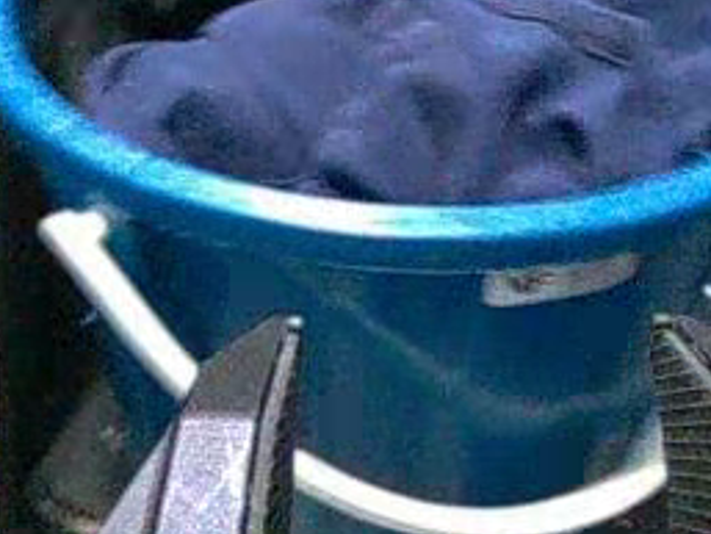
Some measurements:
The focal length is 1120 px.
Q1. From where this photo was taken, how far away is the spot at (x=385, y=175)? In meters, please. Digits only.
A1. 0.307

Q2. Which is nearest the camera out of the spot at (x=153, y=244) and the spot at (x=20, y=6)?
A2. spot at (x=153, y=244)

Q3. Depth reading at the spot at (x=565, y=214)? In meters, please. Digits only.
A3. 0.269

Q4. Depth comparison between the spot at (x=62, y=217) and the spot at (x=53, y=45): which is farther?
A4. spot at (x=53, y=45)

Q5. From this vantage point, how far off is the spot at (x=693, y=89)? In meters, please. Digits only.
A5. 0.336

Q6. how far apart the spot at (x=693, y=89) and the spot at (x=565, y=214)
In meters, please. Digits only.
A6. 0.094

